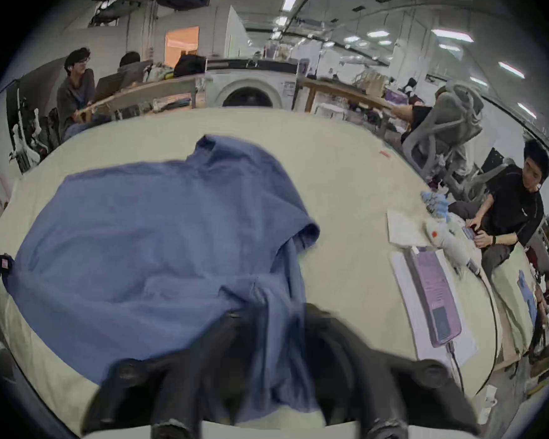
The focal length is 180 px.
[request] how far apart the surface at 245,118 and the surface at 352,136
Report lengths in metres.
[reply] Close to 0.431 metres.
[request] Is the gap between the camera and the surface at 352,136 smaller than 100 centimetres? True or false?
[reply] True
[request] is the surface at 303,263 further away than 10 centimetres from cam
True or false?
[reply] True
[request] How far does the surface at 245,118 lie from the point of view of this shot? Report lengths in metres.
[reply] Looks like 0.615 metres.
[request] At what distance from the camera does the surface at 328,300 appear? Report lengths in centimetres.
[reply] About 17.3 centimetres from the camera.
